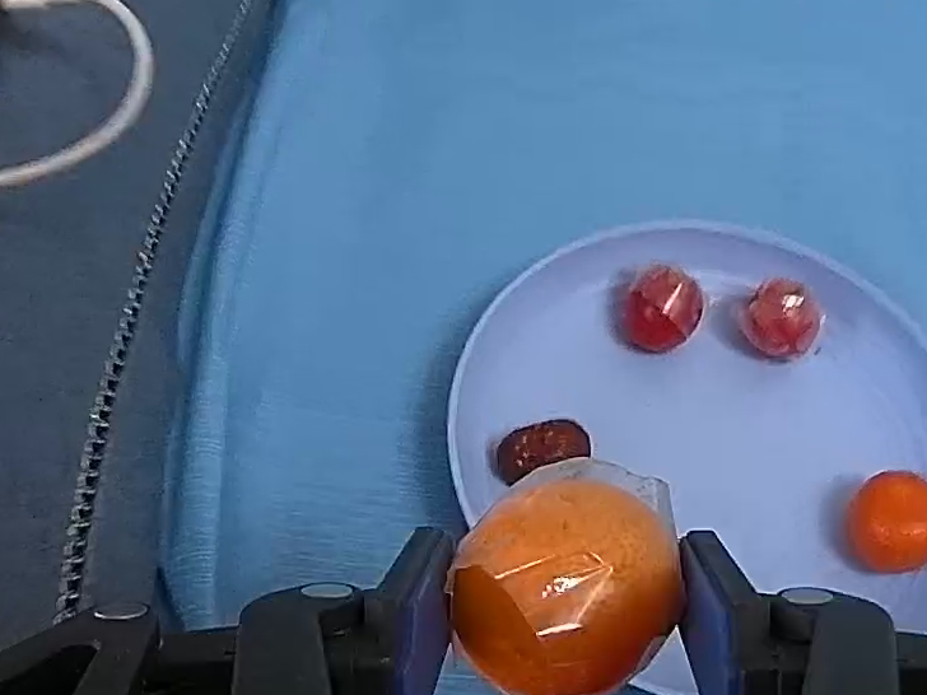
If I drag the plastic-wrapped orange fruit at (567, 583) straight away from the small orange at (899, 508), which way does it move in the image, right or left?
left
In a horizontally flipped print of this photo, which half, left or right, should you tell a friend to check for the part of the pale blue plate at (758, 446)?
left
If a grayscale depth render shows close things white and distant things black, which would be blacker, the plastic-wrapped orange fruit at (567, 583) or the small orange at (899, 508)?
the small orange
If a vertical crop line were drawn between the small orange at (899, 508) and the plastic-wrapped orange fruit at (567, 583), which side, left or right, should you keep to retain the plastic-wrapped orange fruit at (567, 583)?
left
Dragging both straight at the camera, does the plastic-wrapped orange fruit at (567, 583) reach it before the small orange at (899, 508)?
yes
